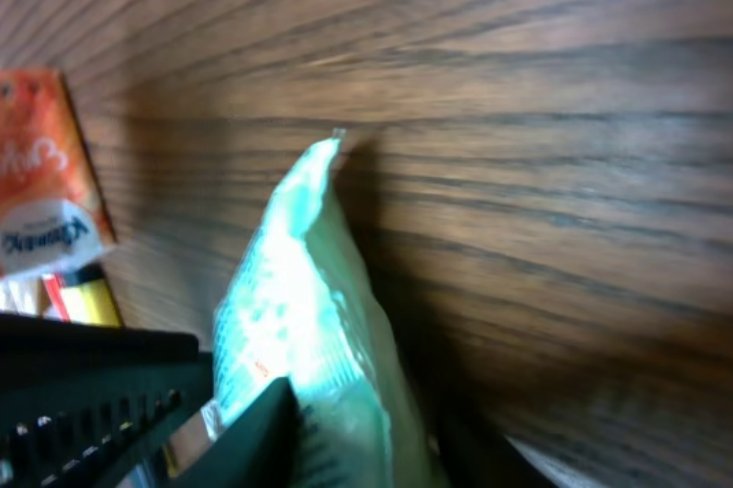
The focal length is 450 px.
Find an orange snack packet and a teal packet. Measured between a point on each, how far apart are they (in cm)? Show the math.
Orange snack packet: at (22, 222), depth ≈ 16.4 cm
Teal packet: at (302, 324), depth ≈ 8.4 cm
Difference in the image plane ≈ 11.9 cm
Depth difference = 16.4 - 8.4 = 8.0 cm
Total distance = √(difference in the image plane² + depth difference²) = √(11.9² + 8.0²) = 14.3 cm
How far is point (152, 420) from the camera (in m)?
0.136
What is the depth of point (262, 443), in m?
0.067
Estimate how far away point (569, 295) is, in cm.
7.6
